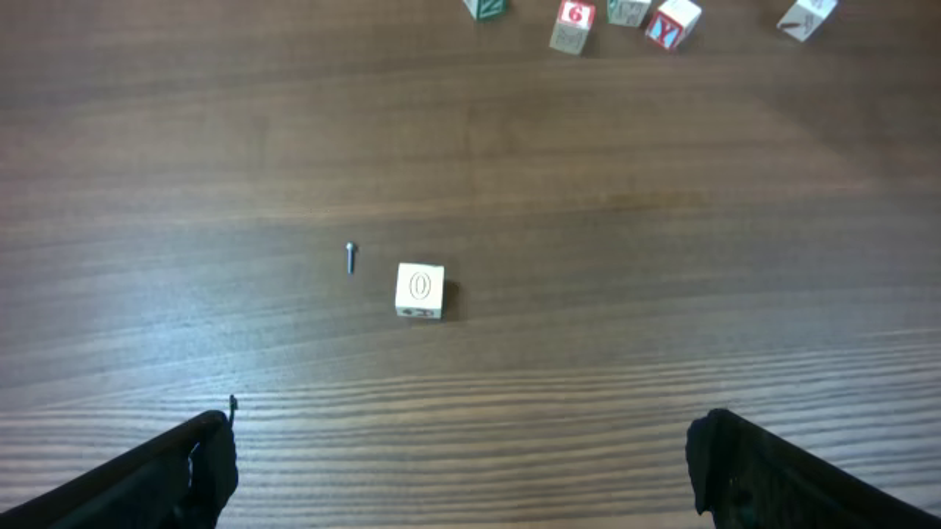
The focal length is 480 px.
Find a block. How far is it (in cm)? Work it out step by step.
Location: (419, 285)
Edges: (418, 316), (421, 264)
Size in the image = sqrt((421 - 418)^2 + (316 - 264)^2) = 52 px
Physical size ≈ 3.4 cm
Depth = focal length * physical size / size in the image = 480 * 3.4 / 52 = 31.4 cm
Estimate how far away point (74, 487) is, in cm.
6.3
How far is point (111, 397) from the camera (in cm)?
30.5
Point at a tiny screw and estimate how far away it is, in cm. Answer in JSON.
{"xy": [350, 244], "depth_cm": 34.9}
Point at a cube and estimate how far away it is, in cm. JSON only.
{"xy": [662, 28], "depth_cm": 43.5}
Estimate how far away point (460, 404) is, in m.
0.32
